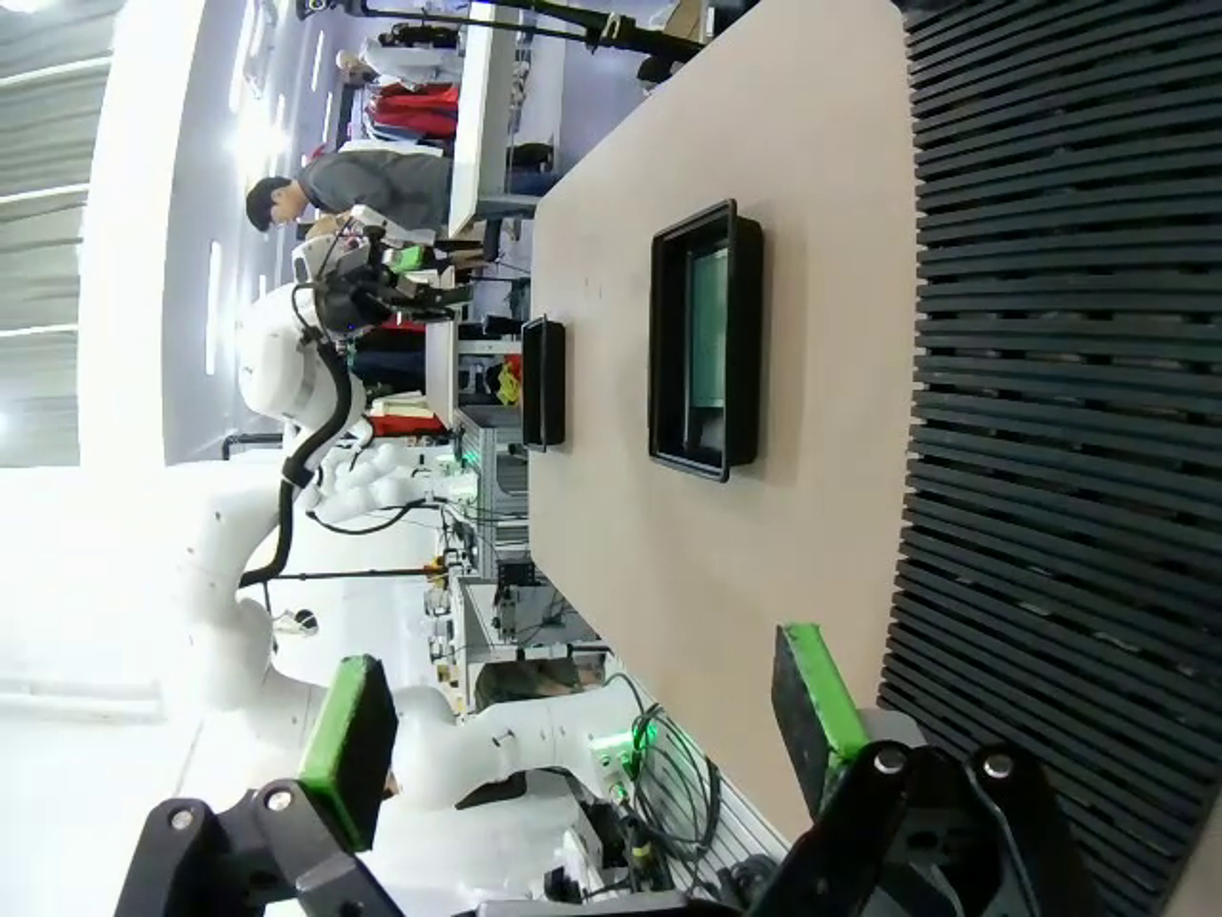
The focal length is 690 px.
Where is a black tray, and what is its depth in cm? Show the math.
Position in the image: (707, 295)
Endpoints: (703, 474), (707, 210)
Size in pixels = √((707 − 703)² + (474 − 210)²) = 264 px
Physical size ≈ 19.0 cm
Depth = focal length × physical size ÷ size in pixels = 690 × 19.0 ÷ 264 = 49.7 cm
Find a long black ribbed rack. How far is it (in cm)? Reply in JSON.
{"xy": [1058, 619], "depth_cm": 22.1}
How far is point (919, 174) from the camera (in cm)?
27.4
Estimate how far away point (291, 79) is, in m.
6.079
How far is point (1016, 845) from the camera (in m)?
0.076
